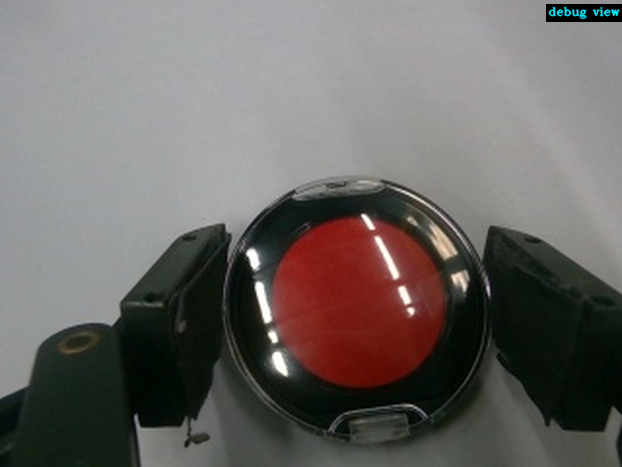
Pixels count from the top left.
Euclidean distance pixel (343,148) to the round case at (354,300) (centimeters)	5.4
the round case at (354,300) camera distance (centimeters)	8.5
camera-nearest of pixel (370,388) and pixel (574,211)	pixel (370,388)
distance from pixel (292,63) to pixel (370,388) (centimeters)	10.3
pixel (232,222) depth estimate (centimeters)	11.4
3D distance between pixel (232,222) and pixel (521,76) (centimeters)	10.1
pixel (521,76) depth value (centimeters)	13.2
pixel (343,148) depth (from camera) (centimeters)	12.2
